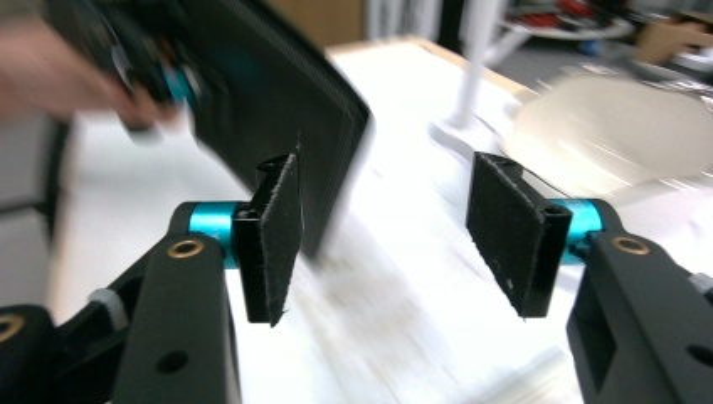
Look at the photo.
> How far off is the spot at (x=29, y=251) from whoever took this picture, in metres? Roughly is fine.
1.08 metres
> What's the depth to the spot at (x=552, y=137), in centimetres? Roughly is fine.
28 centimetres
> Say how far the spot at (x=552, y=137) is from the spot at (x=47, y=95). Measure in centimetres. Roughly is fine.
36 centimetres
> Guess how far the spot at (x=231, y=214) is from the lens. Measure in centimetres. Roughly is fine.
8 centimetres
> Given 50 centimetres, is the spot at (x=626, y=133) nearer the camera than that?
Yes
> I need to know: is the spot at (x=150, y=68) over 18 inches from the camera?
No
